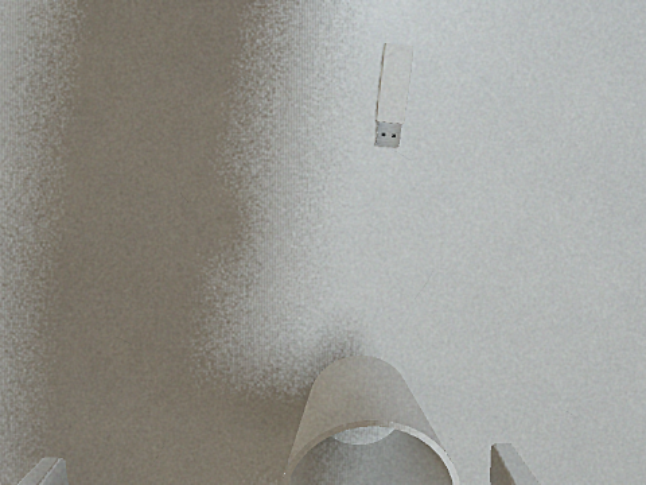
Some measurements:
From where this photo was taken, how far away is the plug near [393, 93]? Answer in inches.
13.7
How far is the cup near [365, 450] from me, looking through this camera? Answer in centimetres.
40.0
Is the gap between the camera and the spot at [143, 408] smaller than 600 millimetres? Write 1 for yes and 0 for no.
1
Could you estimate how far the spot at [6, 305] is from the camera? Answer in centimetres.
38.4
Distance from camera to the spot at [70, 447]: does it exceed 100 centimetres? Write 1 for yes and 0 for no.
0
